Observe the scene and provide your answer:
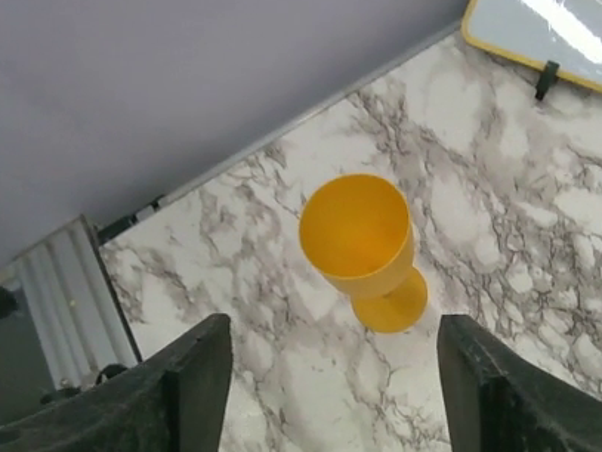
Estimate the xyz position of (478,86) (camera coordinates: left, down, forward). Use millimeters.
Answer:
(-196, -154, 631)

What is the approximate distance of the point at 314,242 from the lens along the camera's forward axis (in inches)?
17.06

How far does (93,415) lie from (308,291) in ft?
1.65

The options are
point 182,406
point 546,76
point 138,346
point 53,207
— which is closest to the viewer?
point 182,406

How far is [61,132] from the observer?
593 millimetres

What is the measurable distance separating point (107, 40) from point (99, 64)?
0.03 meters

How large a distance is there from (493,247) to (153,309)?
356mm

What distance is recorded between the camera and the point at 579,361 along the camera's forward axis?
484 mm

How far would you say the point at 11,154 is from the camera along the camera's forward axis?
0.59 metres

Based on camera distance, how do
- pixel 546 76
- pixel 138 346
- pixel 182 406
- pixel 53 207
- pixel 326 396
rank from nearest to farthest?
pixel 182 406
pixel 326 396
pixel 546 76
pixel 138 346
pixel 53 207

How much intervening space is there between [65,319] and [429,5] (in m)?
0.55

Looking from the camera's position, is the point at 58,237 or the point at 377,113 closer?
the point at 377,113

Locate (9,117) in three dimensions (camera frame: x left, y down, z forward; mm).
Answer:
(260, -97, 555)

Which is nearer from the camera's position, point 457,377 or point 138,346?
point 457,377

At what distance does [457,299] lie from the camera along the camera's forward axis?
0.54 meters

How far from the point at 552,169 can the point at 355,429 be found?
1.049ft

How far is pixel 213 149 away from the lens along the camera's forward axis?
2.312 feet

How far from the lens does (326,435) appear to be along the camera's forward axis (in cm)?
52.1

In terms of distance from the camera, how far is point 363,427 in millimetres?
514

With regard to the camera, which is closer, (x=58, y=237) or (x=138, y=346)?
(x=138, y=346)

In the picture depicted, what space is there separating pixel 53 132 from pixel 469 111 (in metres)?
0.42

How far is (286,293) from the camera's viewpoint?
0.59m

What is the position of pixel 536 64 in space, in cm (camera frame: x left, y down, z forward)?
(-24.4, -16.8, 58.9)
